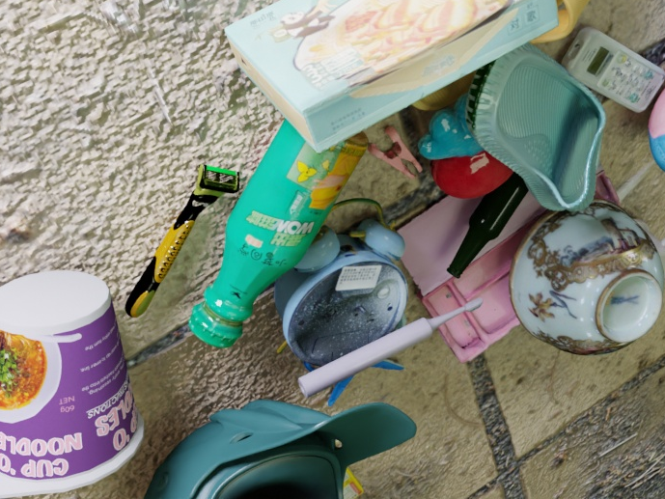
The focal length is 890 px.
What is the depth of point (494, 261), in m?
0.868
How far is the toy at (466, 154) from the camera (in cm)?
77.1
